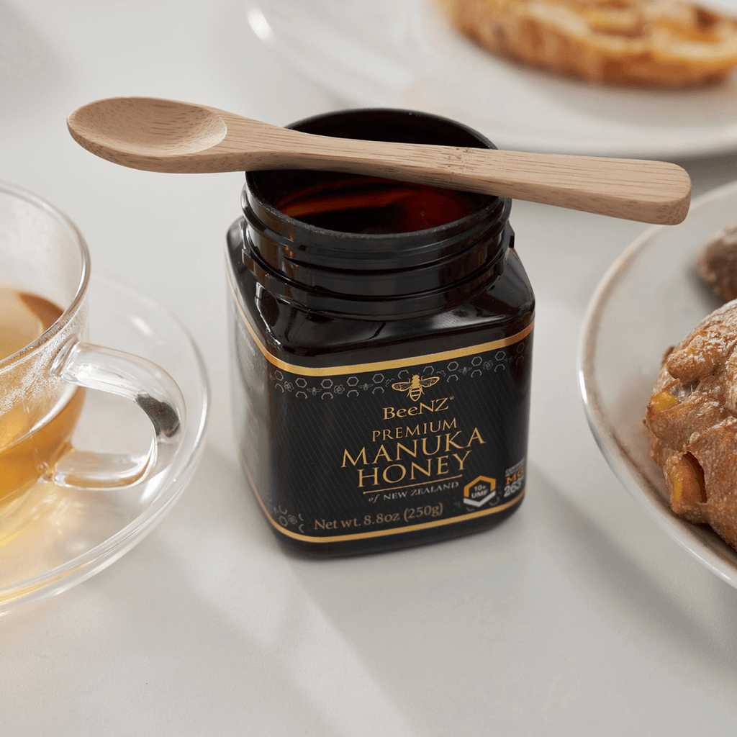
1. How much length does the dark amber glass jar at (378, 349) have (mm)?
97
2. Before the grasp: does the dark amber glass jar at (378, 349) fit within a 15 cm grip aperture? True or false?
True
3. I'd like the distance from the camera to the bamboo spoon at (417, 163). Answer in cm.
29.0
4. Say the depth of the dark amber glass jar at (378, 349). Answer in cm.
29.1
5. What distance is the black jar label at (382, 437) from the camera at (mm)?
306
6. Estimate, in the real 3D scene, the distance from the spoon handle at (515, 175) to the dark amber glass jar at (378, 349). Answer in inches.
1.8
